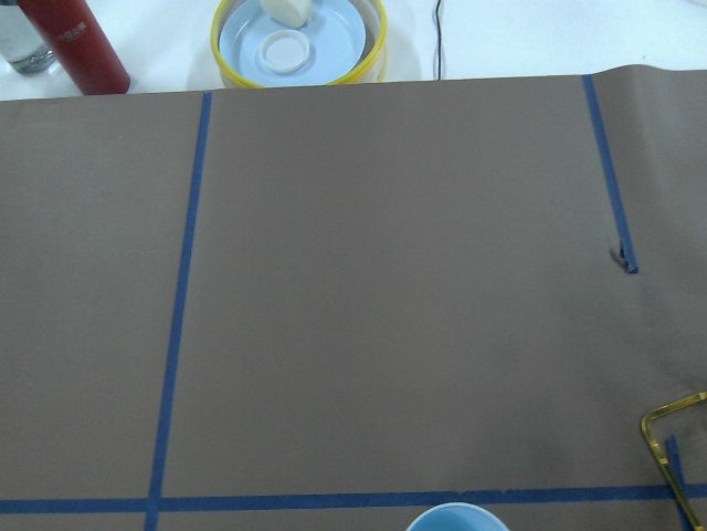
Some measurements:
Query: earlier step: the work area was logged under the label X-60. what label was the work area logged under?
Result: it was logged under the label X-60.
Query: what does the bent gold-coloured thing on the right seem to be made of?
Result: shiny metal, maybe brass
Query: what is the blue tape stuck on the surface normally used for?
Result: it's normally used for marking lines or masking off areas.
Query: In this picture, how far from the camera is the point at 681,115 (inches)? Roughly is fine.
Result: 20 inches
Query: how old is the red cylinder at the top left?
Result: i can't tell its age from a photo.
